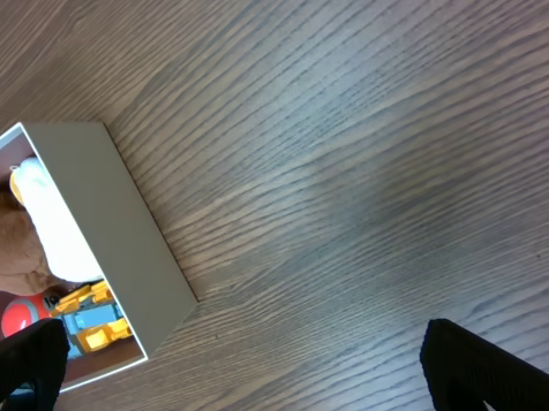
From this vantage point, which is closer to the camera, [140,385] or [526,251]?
[526,251]

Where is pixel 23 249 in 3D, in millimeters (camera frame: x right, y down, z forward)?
(-212, 37, 296)

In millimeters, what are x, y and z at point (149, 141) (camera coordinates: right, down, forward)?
(-111, -57, 323)

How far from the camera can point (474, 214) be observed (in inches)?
11.08

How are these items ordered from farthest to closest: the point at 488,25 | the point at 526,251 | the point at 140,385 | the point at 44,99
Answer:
the point at 140,385 → the point at 44,99 → the point at 526,251 → the point at 488,25

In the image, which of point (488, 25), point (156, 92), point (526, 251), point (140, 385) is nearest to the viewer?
point (488, 25)

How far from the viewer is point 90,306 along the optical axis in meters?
0.289

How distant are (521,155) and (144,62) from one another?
0.294 m

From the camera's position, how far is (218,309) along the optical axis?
1.123ft

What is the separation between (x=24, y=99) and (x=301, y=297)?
1.062 ft

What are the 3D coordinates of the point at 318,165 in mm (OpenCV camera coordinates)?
(34, -32, 297)

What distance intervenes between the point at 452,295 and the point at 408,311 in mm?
34

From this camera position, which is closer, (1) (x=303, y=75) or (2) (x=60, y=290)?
(1) (x=303, y=75)

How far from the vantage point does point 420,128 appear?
277 mm

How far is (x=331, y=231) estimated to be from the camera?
30.5 cm

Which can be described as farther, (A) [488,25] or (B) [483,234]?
(B) [483,234]

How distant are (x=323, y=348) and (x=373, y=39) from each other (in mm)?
249

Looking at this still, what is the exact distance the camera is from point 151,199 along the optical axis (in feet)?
1.097

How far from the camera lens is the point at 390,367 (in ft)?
1.046

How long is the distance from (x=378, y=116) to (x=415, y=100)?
0.087ft

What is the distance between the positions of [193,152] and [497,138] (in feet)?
0.743

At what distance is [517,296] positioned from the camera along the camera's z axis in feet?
0.941

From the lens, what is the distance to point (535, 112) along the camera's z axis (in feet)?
0.856
